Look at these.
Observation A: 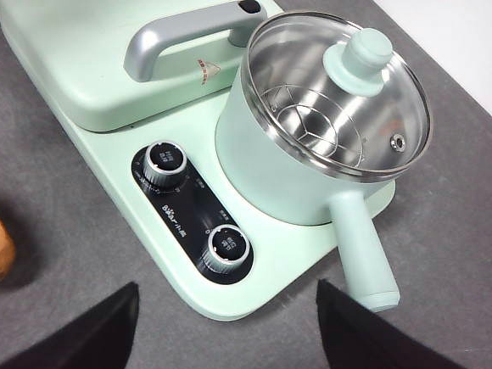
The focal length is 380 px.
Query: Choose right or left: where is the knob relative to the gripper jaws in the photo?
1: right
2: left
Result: 2
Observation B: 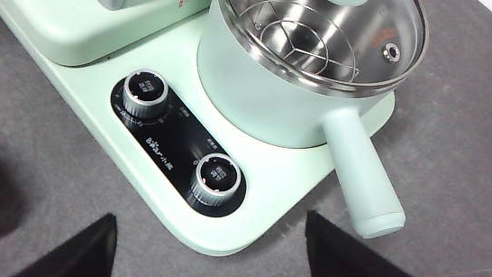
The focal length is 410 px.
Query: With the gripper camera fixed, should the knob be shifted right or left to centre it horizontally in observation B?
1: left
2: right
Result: 2
